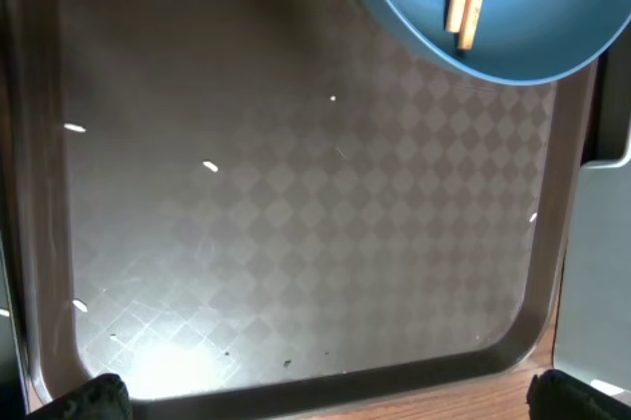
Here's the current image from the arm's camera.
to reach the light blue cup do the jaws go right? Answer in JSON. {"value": true}
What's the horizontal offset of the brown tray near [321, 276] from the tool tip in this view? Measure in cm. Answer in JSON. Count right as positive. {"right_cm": -0.2}
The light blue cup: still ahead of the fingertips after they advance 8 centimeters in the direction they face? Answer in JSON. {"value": true}
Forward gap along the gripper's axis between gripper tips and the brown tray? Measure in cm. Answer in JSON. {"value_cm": 13.0}
